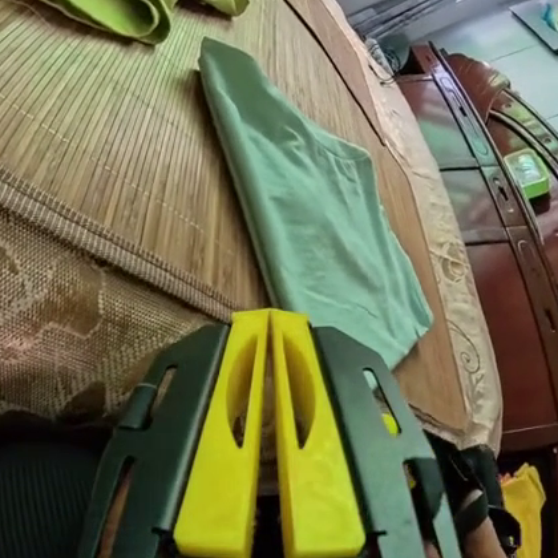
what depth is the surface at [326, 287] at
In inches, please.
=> 22.2in
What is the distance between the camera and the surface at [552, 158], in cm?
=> 236.3cm
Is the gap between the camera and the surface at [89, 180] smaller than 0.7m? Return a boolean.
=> true
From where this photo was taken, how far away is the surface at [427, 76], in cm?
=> 304.3cm
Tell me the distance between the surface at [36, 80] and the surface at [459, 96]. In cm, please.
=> 335.5cm
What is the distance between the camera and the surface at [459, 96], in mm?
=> 2785mm
